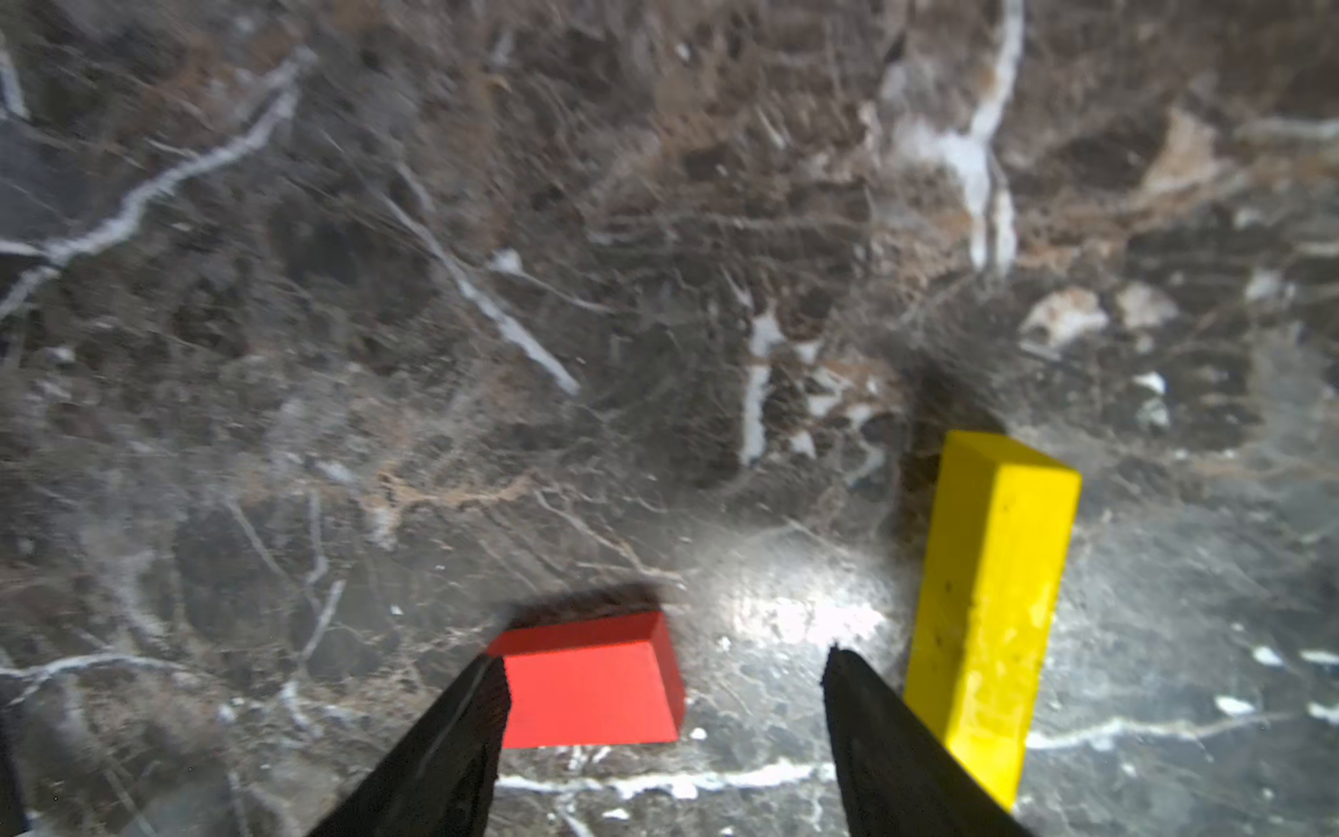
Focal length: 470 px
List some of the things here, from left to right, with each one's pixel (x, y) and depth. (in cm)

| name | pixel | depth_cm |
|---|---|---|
| red rectangular block | [615, 681] | 13.2 |
| yellow rectangular block | [1003, 513] | 8.7 |

